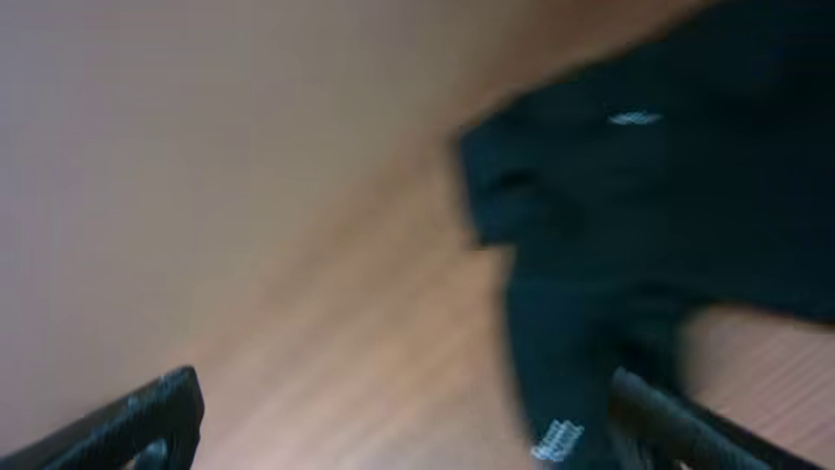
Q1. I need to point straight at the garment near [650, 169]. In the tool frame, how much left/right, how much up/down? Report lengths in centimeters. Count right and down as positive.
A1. [19.6, 2.6]

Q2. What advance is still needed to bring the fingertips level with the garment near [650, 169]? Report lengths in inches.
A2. 10.7

